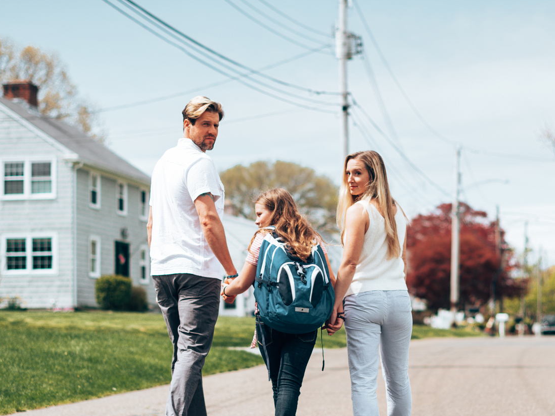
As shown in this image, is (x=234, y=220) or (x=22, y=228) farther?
(x=234, y=220)

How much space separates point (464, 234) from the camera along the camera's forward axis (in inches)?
2177

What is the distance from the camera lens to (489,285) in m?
53.6

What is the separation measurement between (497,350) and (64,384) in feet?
35.0

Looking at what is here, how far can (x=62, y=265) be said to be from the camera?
31.1m

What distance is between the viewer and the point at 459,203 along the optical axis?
44490 mm

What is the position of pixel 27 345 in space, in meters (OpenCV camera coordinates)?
(-3.51, 1.95, 12.16)

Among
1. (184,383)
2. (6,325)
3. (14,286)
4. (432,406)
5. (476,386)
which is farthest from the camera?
(14,286)

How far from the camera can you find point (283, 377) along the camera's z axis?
5165 millimetres

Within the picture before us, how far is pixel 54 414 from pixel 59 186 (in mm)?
24766

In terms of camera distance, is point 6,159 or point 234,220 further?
point 234,220

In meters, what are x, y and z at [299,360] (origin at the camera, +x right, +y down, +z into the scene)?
(0.14, 0.93, 5.16)

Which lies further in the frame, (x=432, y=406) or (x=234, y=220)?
(x=234, y=220)

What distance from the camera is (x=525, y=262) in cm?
7786

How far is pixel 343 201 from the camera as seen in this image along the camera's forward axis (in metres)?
5.54

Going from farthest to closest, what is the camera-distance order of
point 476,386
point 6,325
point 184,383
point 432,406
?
point 6,325, point 476,386, point 432,406, point 184,383

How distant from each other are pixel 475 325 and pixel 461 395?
1508 inches

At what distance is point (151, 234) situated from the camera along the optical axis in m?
5.61

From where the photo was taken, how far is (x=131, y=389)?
1021cm

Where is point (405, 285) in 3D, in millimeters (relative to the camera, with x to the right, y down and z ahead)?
(828, 503, 5475)

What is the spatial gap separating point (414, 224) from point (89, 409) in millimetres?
53487

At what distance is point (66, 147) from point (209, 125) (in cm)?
2776

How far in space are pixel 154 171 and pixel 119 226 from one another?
30.2m
